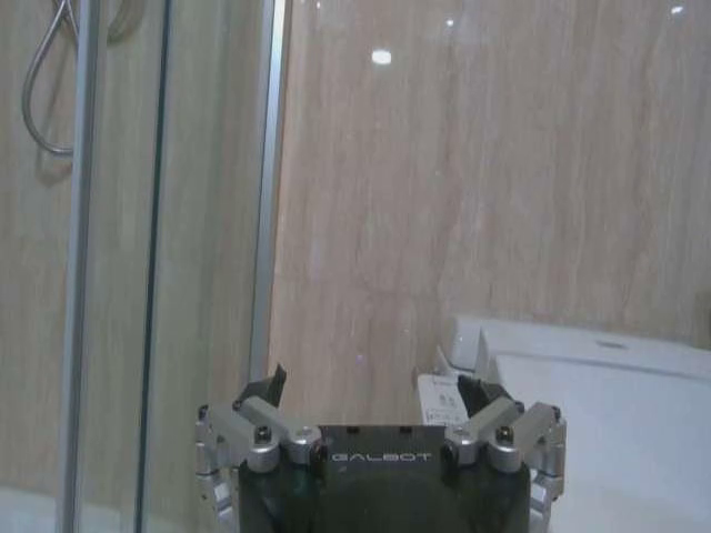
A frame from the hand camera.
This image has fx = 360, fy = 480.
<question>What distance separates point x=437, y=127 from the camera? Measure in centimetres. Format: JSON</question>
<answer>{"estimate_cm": 66.1}</answer>
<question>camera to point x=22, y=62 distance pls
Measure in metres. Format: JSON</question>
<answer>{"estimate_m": 0.722}</answer>
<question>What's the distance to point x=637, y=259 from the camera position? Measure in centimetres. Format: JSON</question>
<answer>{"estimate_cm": 64.4}</answer>
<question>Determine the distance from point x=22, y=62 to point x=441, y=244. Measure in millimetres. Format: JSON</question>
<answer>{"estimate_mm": 880}</answer>
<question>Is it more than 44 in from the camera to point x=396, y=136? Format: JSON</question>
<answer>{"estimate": false}</answer>
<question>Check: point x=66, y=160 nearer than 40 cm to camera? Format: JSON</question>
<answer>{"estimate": false}</answer>
